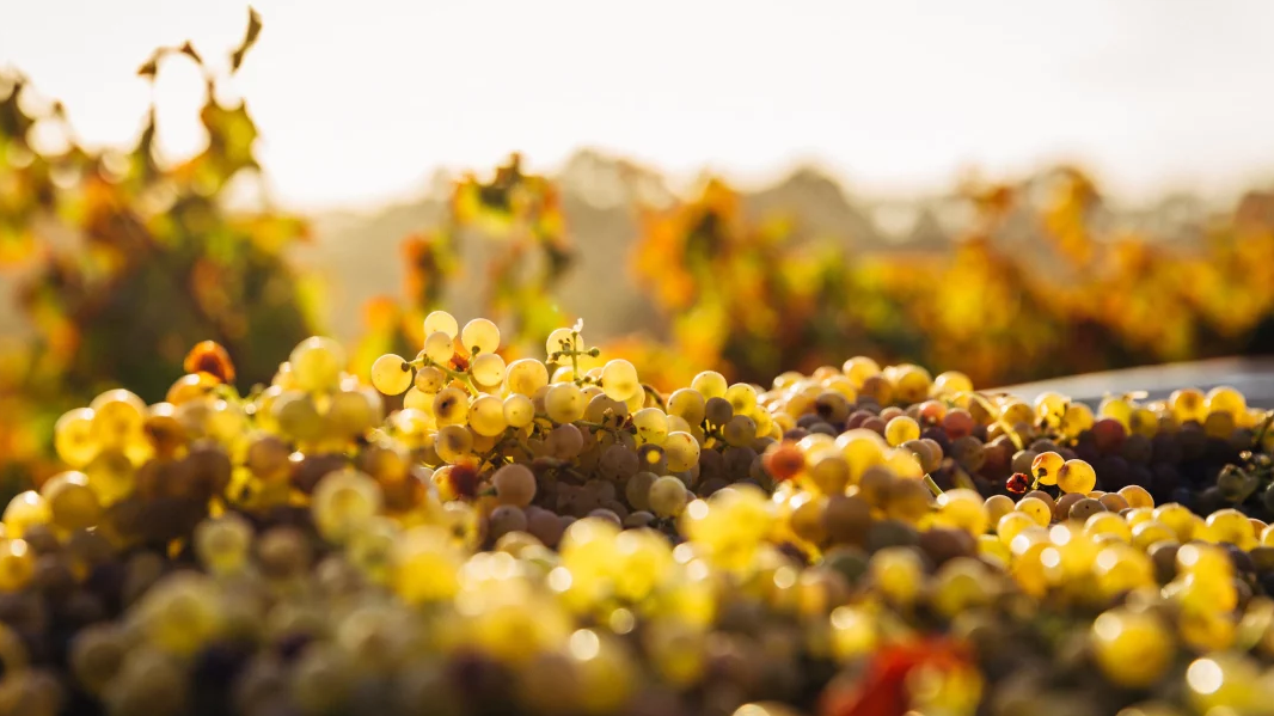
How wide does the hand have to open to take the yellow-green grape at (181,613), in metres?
0.015
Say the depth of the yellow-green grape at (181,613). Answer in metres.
0.259
